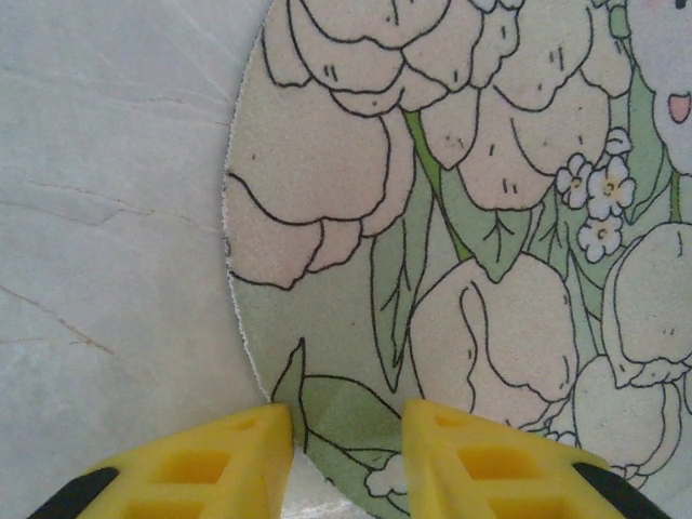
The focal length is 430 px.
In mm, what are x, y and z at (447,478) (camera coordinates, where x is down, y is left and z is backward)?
(31, -15, -60)

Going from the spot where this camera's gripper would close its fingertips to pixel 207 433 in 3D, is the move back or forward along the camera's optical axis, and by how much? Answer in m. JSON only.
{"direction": "back", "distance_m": 0.019}

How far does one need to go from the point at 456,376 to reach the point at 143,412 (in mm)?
69

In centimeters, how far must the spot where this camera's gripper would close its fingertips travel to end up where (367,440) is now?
0.8

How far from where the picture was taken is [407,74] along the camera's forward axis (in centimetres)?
8.7

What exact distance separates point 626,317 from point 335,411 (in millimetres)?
82

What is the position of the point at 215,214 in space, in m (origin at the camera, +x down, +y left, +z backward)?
(-0.009, 0.024, -0.082)

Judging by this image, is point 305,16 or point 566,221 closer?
point 305,16

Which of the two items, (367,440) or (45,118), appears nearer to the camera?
(45,118)

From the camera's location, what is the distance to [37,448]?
79mm

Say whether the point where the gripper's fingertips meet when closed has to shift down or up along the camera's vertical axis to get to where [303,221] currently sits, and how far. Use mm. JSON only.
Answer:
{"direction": "up", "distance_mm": 43}

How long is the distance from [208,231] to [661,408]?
13.2 cm

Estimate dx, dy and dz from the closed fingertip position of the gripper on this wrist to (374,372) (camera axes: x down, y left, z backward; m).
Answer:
(-0.010, -0.007, -0.001)

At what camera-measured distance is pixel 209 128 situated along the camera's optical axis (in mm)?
80

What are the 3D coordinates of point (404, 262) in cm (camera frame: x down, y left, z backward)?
(0.0, -1.4, -9.2)

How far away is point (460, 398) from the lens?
10.1 cm

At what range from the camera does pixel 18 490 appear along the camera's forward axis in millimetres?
80

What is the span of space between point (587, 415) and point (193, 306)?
0.105 m

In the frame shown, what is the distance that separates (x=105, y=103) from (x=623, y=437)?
15.0cm

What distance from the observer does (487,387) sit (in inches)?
4.05

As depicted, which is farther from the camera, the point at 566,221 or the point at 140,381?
the point at 566,221

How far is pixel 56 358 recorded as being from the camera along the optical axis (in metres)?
0.078

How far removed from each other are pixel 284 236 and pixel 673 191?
0.102 m

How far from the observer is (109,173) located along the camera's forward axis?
0.250 feet

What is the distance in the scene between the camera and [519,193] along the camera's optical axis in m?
0.098
